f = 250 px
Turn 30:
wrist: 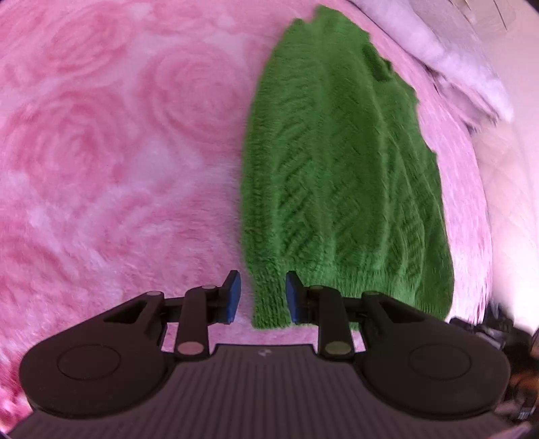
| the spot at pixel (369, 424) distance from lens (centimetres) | 3.6 |
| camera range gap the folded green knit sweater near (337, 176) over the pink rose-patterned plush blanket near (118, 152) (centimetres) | 8.2 |
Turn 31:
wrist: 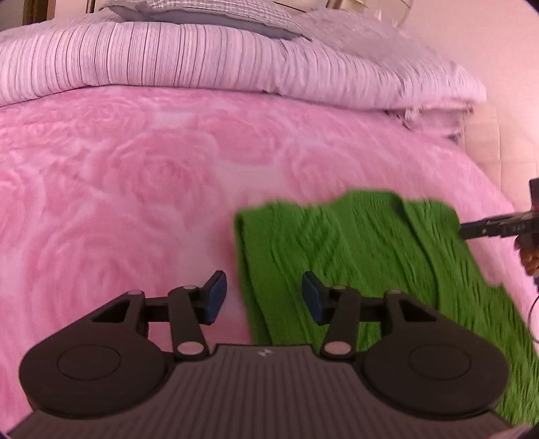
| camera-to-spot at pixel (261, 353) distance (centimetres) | 6.0 |
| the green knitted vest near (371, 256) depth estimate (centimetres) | 20.8 |
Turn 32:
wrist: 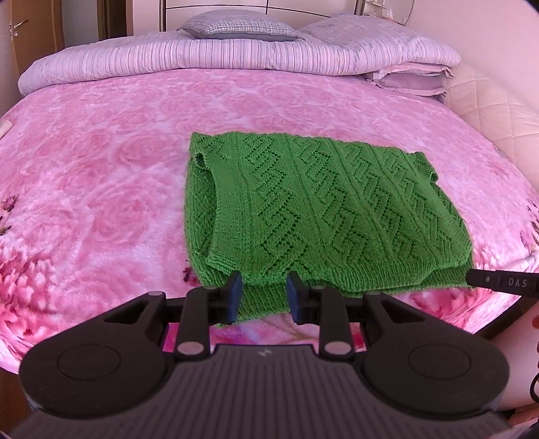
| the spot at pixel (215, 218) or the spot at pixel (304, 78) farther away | spot at pixel (304, 78) |
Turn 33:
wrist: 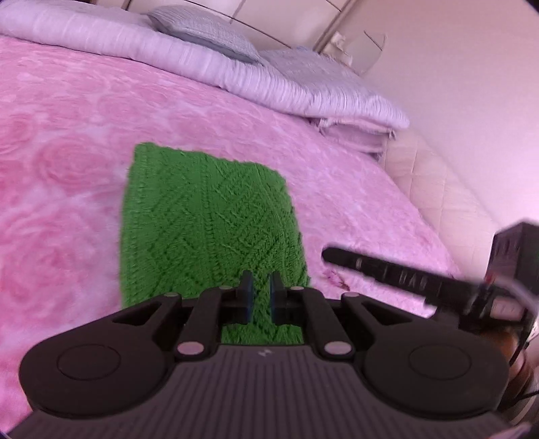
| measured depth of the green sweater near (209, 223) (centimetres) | 22.9 |
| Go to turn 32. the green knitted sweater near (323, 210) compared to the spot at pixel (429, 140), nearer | green knitted sweater near (323, 210) |
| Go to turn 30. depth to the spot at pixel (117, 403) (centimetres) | 3.8 |
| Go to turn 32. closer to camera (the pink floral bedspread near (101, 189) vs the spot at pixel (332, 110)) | pink floral bedspread near (101, 189) |
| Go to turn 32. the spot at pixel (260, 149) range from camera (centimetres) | 34.5 |
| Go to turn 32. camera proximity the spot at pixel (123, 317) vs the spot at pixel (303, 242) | spot at pixel (123, 317) |
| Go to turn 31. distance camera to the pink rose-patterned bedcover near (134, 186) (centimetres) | 18.8 |
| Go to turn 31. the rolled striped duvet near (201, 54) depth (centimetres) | 28.9 |
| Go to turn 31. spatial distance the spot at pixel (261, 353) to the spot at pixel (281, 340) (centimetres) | 8.7 |
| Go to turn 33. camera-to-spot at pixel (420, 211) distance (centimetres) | 95.1 |
